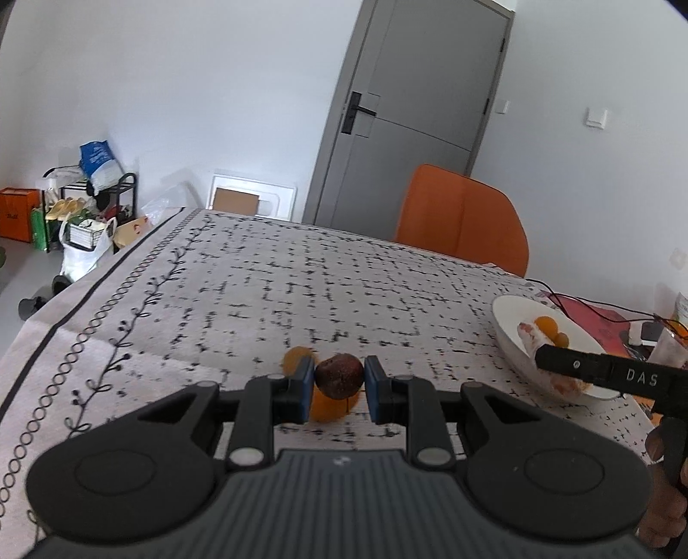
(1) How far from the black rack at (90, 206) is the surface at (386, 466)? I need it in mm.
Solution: Approximately 1943 mm.
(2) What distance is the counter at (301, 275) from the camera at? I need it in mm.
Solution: Approximately 368 mm.
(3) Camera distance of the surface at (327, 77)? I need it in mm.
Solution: Estimated at 1386 mm.
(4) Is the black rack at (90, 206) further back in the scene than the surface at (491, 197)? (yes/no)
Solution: Yes.
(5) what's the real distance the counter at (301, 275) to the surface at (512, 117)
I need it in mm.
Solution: 1619 mm
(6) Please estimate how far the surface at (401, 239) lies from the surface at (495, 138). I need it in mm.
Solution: Roughly 1247 mm in a straight line.
